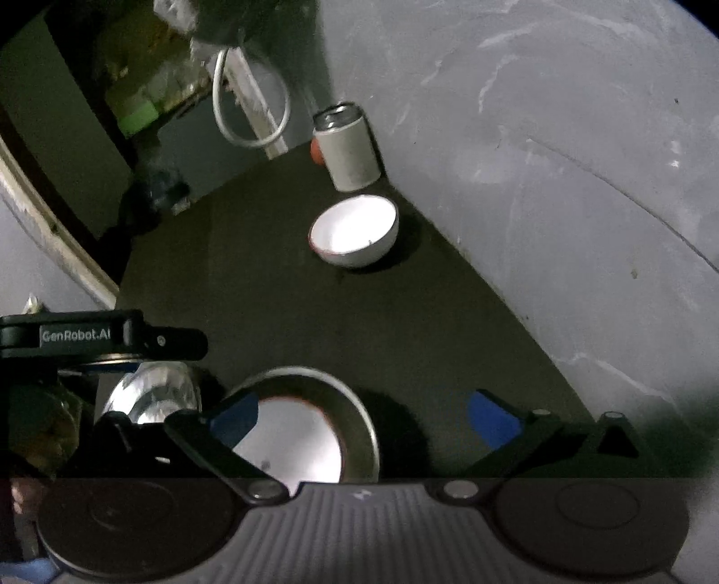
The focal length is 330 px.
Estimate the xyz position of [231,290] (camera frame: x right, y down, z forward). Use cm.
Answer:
(-15.2, -2.1, 36.2)

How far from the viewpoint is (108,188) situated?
1.406 meters

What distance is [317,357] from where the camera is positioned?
0.270 meters

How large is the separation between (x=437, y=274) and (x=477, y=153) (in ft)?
0.397

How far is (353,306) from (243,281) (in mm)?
150

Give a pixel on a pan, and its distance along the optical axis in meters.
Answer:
(355, 404), 0.177 meters

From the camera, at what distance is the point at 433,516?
4.7 centimetres

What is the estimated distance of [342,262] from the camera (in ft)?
0.966

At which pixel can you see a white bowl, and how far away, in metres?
(355, 232), 0.330 metres

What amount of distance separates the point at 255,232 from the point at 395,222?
22.3 cm

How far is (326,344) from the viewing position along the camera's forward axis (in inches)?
10.84

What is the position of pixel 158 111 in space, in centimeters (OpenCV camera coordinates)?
(-115.3, -110.7, 135.9)

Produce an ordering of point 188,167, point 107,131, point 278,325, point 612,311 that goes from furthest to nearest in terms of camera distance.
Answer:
point 107,131, point 188,167, point 278,325, point 612,311

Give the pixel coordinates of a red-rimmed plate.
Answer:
(297, 445)

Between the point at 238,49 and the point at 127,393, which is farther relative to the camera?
the point at 238,49

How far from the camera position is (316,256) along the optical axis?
13.79 inches

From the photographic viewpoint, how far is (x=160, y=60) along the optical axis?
1209 mm

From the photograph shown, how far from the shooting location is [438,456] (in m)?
0.193

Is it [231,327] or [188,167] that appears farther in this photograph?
[188,167]

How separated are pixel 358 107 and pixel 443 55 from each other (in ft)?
0.729
